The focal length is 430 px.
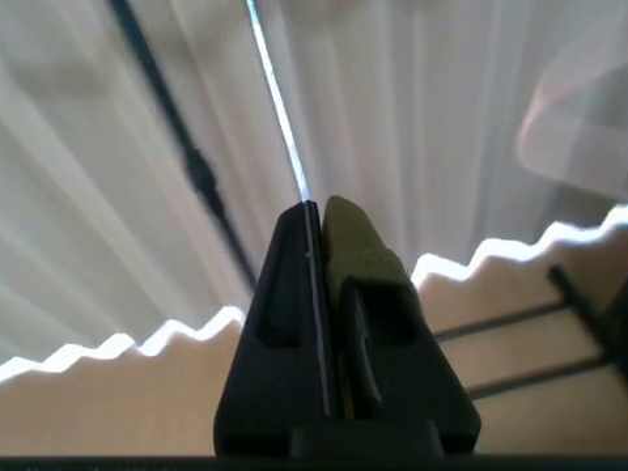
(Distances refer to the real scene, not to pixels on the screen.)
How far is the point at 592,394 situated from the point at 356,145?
2.800ft

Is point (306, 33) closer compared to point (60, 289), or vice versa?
point (306, 33)

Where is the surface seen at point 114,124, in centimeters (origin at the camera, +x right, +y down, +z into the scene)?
(-32.3, -17.9, 66.8)

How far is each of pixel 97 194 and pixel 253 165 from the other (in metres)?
0.301

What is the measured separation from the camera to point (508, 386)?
3.609 ft

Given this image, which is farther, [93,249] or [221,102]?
[93,249]

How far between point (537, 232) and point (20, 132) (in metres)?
1.121

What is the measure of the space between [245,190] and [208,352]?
0.653m

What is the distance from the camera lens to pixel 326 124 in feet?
2.380

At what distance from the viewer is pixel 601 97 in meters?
0.803

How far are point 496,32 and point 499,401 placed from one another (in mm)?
850

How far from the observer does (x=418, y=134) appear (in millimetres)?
786

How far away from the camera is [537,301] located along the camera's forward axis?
1225mm

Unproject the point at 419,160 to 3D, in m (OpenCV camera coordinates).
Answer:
(0.201, -0.145, 0.834)

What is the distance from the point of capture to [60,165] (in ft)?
2.373

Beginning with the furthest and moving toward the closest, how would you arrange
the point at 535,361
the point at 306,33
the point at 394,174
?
the point at 535,361, the point at 394,174, the point at 306,33

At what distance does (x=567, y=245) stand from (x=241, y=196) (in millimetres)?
872

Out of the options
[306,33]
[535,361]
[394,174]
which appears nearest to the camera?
[306,33]

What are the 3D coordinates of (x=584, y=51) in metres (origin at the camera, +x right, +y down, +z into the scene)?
(0.445, -0.304, 0.727)

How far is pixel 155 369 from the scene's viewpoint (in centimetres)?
125.0

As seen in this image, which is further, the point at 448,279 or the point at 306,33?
the point at 448,279

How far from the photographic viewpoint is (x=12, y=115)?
0.645 m

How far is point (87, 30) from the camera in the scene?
0.562 meters
